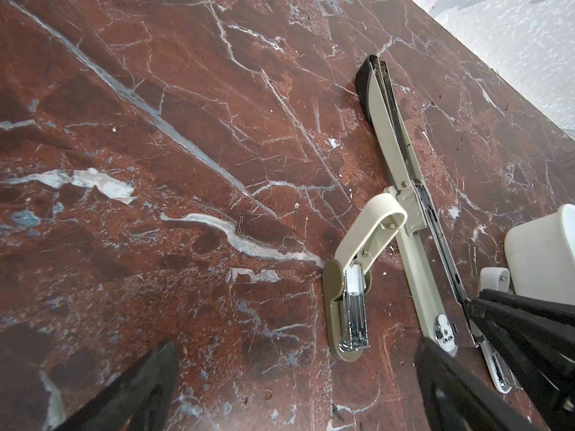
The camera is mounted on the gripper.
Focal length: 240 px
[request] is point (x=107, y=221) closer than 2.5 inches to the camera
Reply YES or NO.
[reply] NO.
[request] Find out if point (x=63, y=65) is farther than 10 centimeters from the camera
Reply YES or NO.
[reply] YES.
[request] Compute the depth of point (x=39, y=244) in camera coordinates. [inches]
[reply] Approx. 5.1 inches.
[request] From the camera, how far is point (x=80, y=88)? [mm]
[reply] Approx. 158 millimeters.
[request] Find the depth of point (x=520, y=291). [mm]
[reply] Approx. 278 millimeters.
